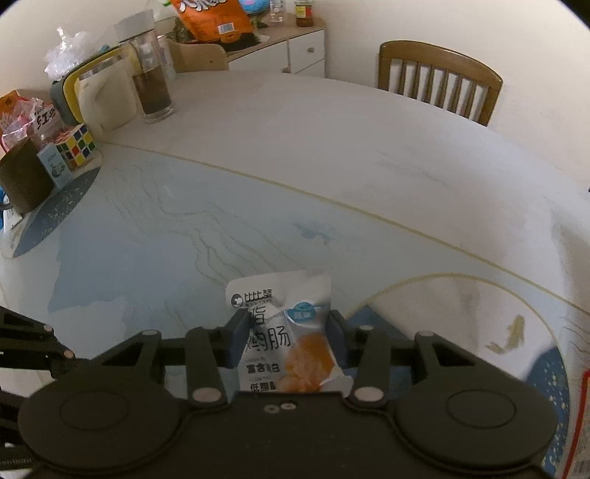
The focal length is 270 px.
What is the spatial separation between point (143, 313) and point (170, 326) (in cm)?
2.8

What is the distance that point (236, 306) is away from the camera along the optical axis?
5.82 inches

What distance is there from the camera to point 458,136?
0.319 metres

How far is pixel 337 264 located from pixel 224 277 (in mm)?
90

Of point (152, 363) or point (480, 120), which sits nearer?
point (152, 363)

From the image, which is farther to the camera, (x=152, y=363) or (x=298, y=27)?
(x=298, y=27)

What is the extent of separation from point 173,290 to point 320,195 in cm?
15.8

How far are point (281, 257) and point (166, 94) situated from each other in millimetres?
375

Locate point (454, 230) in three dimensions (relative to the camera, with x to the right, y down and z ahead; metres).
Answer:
(0.155, -0.020, 0.225)

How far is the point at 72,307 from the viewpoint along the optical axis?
0.199m

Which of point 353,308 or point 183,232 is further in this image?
point 183,232

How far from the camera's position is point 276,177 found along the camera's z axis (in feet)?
0.909

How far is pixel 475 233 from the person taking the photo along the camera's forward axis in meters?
0.221

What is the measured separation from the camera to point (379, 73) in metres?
0.772

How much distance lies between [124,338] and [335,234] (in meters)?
0.195

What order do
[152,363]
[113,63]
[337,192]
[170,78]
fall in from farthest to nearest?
[170,78] > [113,63] > [337,192] > [152,363]

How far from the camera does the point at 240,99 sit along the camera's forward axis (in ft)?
1.339

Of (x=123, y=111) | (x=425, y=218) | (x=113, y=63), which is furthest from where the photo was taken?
(x=123, y=111)

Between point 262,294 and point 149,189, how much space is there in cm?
22.5

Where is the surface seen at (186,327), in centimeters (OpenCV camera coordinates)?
(-7.6, 5.6, 18.8)

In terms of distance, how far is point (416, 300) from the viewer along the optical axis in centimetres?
19.0

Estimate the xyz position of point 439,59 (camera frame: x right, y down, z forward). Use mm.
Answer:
(510, -656, 655)

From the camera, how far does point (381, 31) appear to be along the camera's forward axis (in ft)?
2.407
